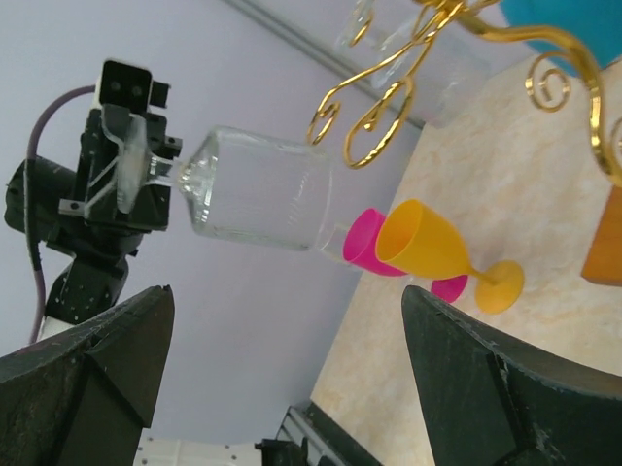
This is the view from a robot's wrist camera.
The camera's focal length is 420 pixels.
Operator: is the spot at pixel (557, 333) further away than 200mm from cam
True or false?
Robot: true
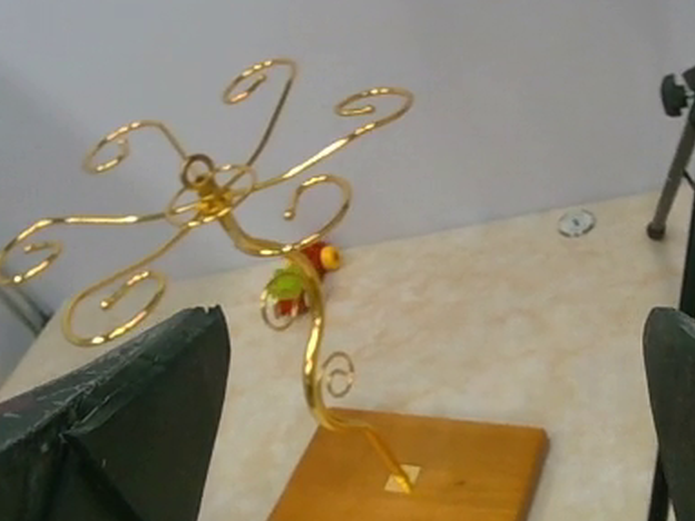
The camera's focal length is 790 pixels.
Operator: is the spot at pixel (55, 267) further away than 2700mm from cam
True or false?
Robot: false
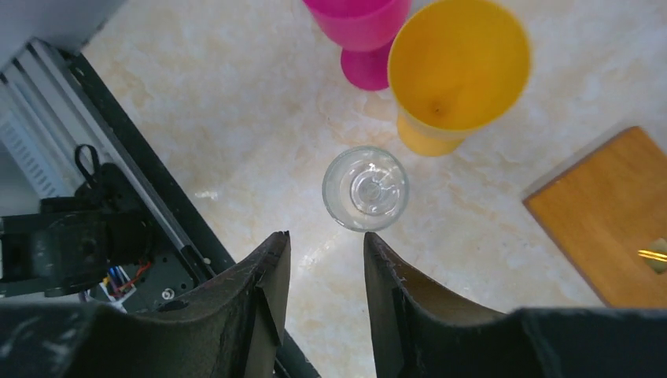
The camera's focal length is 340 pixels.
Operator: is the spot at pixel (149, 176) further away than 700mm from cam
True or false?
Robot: false
